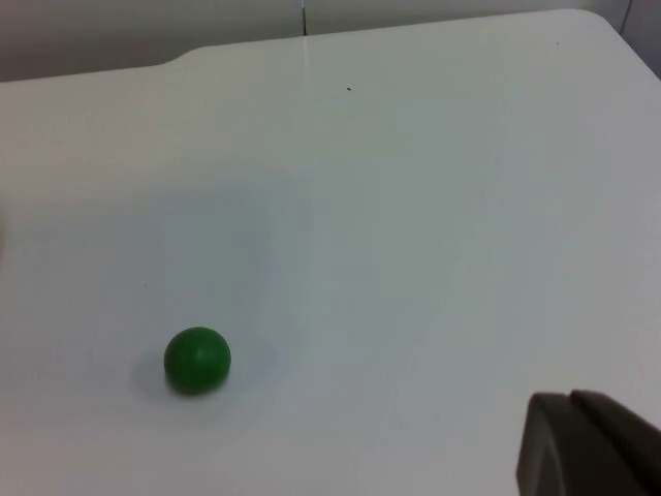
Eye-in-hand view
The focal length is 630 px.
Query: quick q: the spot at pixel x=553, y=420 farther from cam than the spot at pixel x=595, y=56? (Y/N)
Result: N
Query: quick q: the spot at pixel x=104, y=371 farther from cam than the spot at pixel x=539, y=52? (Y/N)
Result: N
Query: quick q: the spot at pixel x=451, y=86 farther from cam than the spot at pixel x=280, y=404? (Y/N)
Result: Y
